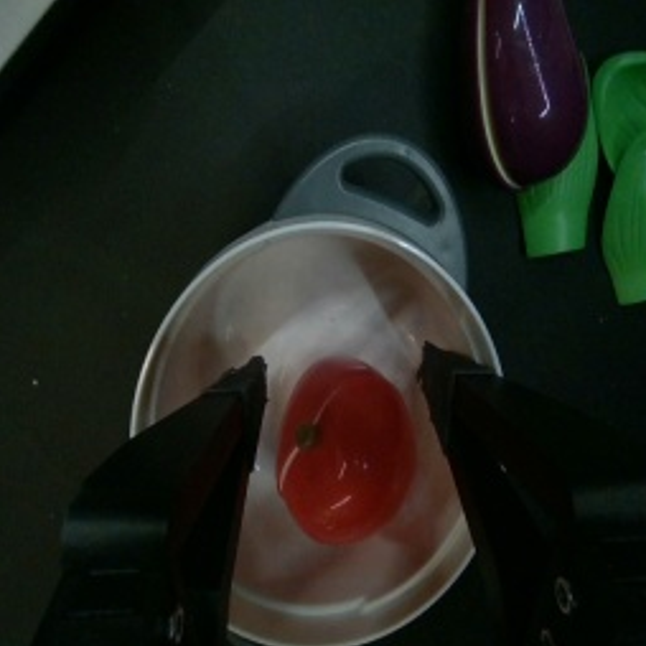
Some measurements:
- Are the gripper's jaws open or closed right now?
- The gripper's jaws are open.
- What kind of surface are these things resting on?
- They are resting on a plain, dark surface.
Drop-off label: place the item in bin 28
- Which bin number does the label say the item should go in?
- Bin 28
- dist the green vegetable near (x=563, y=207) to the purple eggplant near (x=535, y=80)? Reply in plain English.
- I'd say 1.7 inches.
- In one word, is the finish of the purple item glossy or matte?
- Glossy
